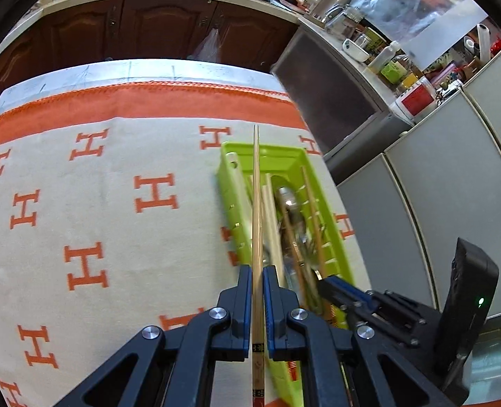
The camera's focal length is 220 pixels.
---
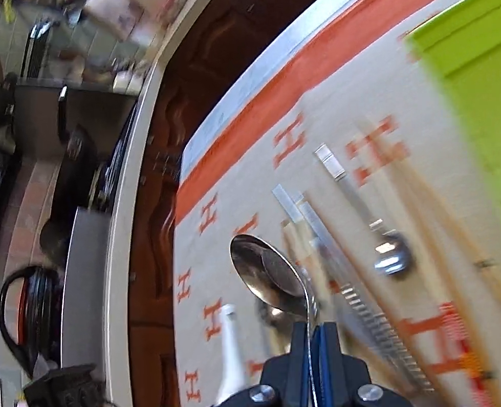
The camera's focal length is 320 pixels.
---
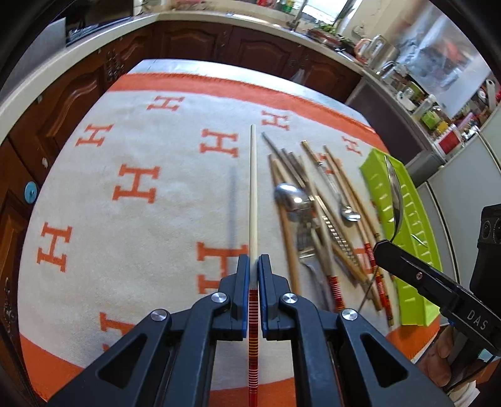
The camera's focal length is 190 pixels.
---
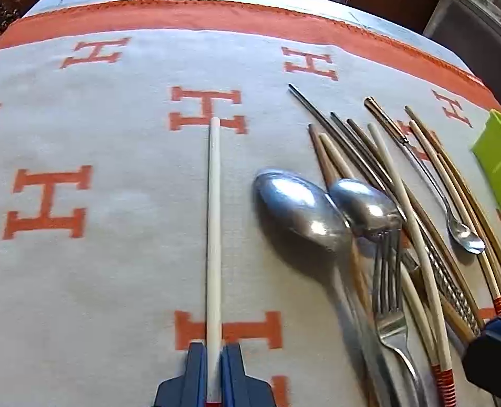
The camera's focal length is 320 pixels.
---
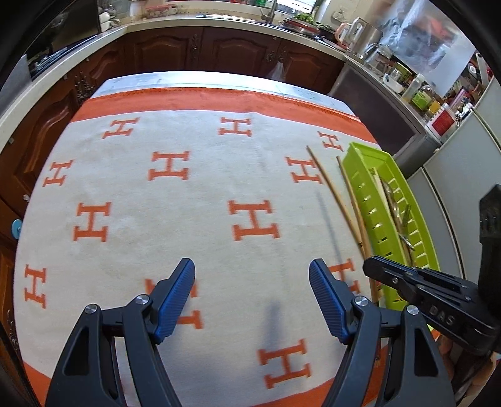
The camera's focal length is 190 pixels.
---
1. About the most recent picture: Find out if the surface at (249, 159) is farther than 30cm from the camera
no
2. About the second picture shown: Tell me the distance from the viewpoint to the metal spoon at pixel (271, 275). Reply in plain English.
18.8cm or so.
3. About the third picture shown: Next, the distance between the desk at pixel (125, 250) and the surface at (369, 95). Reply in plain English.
112.4cm
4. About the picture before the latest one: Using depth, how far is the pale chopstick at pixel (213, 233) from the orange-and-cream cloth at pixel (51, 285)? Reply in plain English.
Straight line: 7.7cm.
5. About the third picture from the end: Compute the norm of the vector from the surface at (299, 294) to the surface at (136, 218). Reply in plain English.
Around 16.2cm, point to point.
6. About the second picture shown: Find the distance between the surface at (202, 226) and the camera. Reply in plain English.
Roughly 45.0cm.
